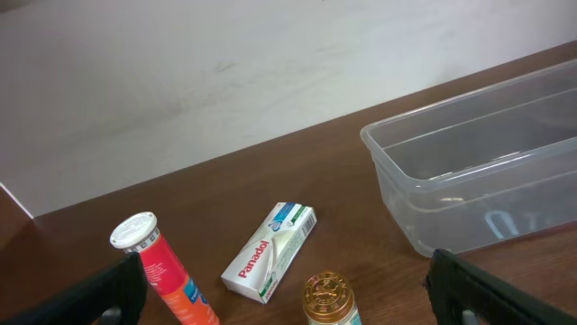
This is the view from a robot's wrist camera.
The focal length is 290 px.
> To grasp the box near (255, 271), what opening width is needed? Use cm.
Looks like 5.2 cm.
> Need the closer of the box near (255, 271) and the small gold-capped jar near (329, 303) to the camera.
Closer: the small gold-capped jar
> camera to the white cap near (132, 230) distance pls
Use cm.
Somewhere near 20.1 cm.
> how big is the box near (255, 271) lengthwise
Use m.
Approximately 0.117 m.
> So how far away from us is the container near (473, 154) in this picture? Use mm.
Its depth is about 356 mm.
